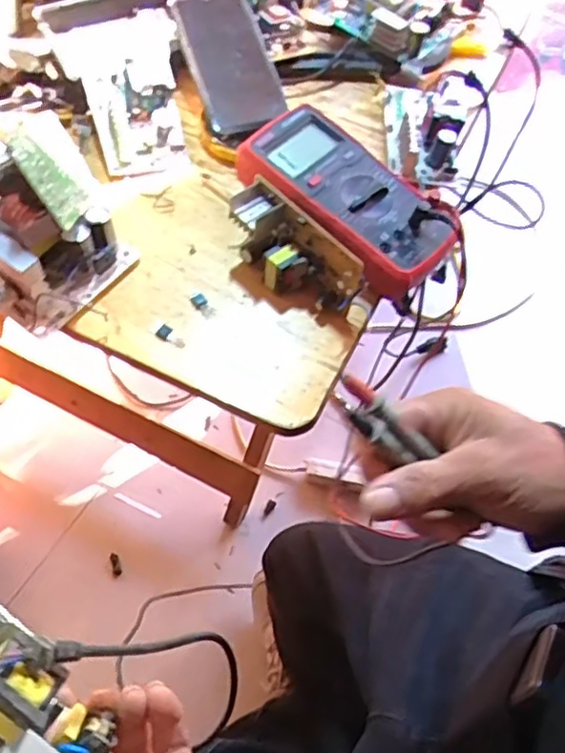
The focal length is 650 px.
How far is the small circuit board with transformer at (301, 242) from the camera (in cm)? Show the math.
Edge pixels: (229, 203), (350, 305)
Physical size ≈ 12.5 cm
Size in the image = √((350 − 229)² + (305 − 203)²) = 158 px
Depth = focal length × physical size / size in the image = 650 × 12.5 / 158 = 51.4 cm
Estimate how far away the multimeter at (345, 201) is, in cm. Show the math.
Edge pixels: (260, 127), (434, 270)
Physical size ≈ 18.6 cm
Size in the image = √((434 − 260)² + (270 − 127)²) = 225 px
Depth = focal length × physical size / size in the image = 650 × 18.6 / 225 = 53.7 cm
